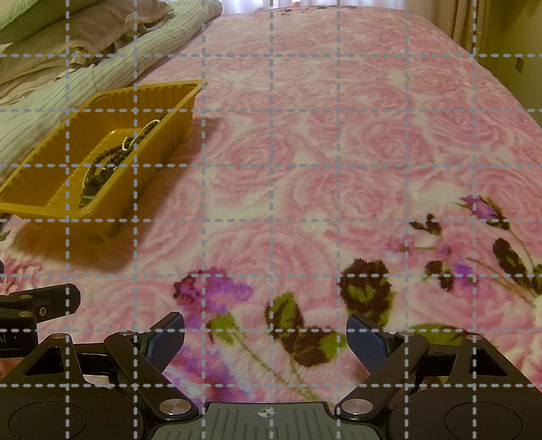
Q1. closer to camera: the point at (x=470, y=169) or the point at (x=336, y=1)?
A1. the point at (x=470, y=169)

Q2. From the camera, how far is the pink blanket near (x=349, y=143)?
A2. roughly 343 mm

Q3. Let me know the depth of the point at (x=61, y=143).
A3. roughly 359 mm

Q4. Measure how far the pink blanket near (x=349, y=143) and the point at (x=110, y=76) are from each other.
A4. roughly 507 mm

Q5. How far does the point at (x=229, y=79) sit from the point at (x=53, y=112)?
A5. roughly 336 mm

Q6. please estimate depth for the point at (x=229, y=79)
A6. roughly 550 mm

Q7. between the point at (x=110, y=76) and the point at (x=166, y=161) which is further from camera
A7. the point at (x=110, y=76)

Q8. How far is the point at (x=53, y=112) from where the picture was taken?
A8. roughly 416 mm

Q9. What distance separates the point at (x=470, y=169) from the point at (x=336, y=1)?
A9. roughly 1718 mm

